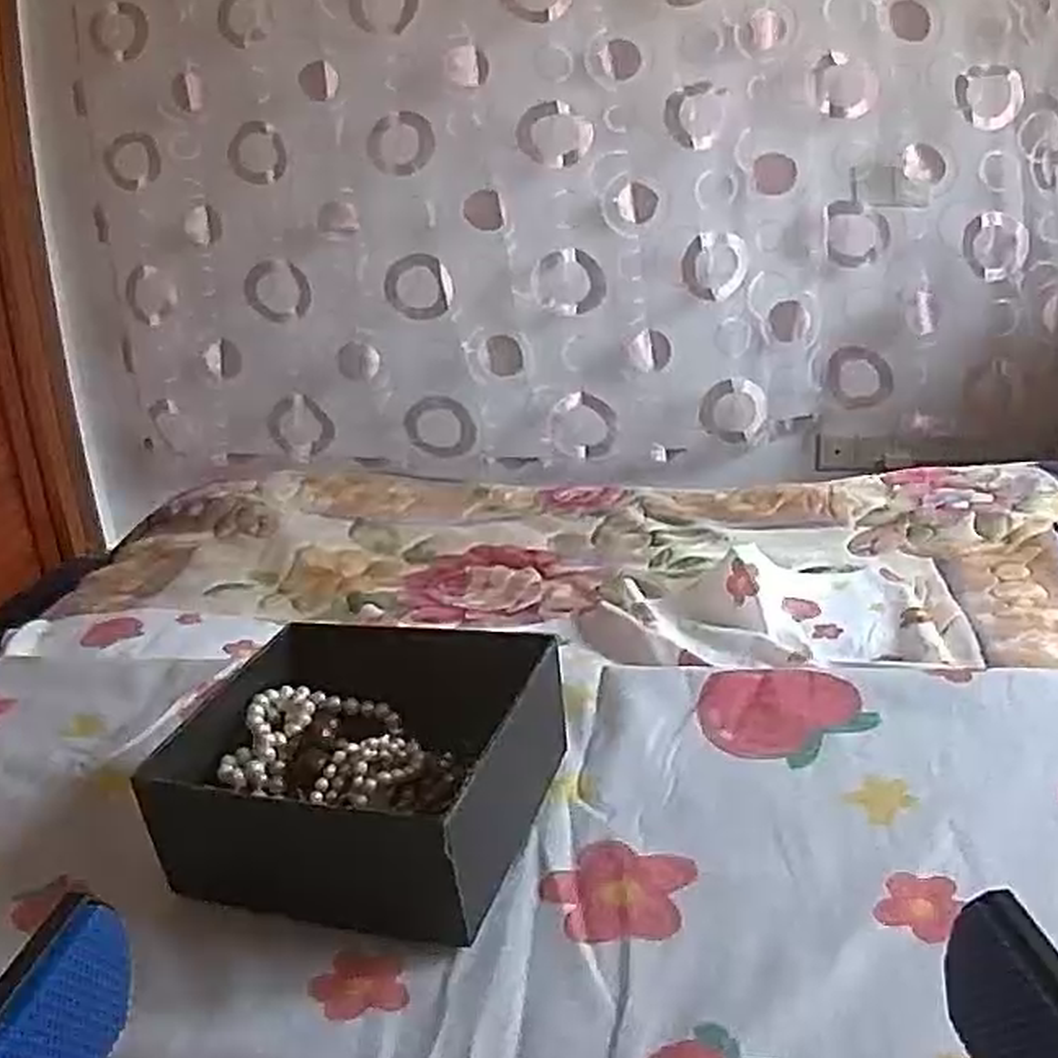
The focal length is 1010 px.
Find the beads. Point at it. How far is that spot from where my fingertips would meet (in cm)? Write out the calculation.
Where the fingertips would meet: pixel (546, 902), depth ≈ 12.9 cm
Beads: pixel (337, 753), depth ≈ 38.6 cm
Forward = object depth - fingertip depth = 38.6 - 12.9 = 25.7 cm
Right of the fingertips ≈ -7.9 cm
Down from the fingertips ≈ 1.3 cm
Total distance = √(forward² + right² + down²) = √(25.7² + (-7.9)² + 1.3²) = 26.9 cm
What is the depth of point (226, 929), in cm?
34.7
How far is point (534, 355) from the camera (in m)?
2.14
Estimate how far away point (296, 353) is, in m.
2.18
